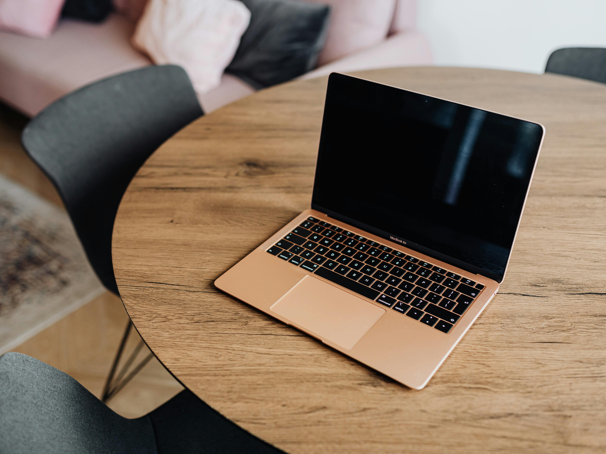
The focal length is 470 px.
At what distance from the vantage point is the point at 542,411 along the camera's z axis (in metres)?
0.51

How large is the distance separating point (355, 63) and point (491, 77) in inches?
24.0

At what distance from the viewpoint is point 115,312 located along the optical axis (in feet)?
5.33

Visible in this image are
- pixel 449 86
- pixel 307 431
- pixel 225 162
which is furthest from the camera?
pixel 449 86

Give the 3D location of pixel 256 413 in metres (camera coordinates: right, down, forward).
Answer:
(-0.05, 0.20, 0.51)

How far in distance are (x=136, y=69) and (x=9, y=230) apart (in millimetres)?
1204

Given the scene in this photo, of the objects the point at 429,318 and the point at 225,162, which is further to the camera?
the point at 225,162

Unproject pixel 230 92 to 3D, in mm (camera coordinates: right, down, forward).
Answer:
(-310, -575, 2003)

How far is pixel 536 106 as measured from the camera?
1.12 m

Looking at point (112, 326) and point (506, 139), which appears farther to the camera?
point (112, 326)

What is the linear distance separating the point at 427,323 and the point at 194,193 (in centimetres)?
47

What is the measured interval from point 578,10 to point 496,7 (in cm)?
31

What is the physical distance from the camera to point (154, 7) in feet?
6.92

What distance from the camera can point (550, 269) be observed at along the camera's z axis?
695 mm

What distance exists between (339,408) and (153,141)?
2.82 feet

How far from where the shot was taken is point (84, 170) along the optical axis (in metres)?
1.02

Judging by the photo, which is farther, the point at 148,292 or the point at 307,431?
the point at 148,292

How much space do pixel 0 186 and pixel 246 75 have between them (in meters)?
1.25

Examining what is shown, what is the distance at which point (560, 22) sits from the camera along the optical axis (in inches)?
74.5

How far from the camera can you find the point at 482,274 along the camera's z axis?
0.66 meters

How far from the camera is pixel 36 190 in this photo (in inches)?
84.3

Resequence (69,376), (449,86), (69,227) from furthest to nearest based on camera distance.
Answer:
(69,227)
(449,86)
(69,376)

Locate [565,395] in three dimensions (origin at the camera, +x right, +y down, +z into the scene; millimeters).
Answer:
(292, 188, 524)
